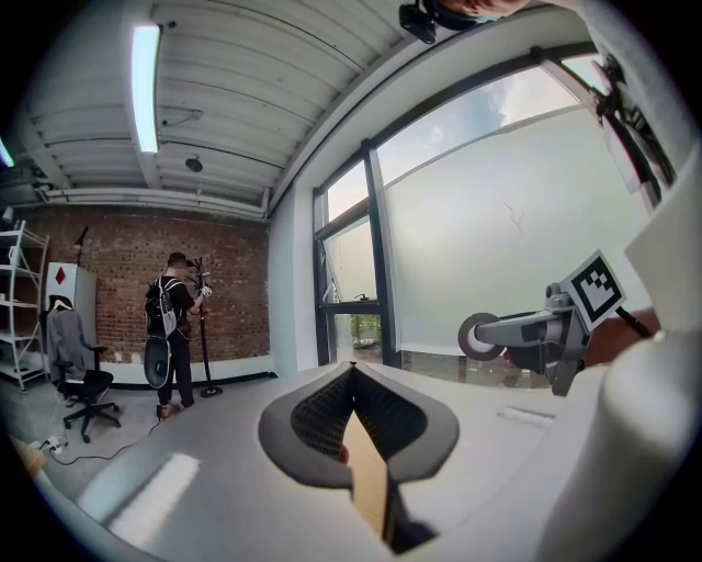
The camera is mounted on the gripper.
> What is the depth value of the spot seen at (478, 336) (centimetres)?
17.0
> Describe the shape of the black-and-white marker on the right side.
The marker is a flat square, tilted so that it looks somewhat like a diamond.
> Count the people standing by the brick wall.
One person
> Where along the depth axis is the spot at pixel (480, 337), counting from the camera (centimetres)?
16.7
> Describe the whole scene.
This is a fisheye view of an indoor room with a brick wall, a white ridged ceiling and large dark-framed windows. Dark gripper fingers are over a pale surface in the foreground, with a grey mechanical device carrying a black-and-white marker to the right. In the background on the left, a person wearing a backpack stands by a pole, near an office chair and white shelves.
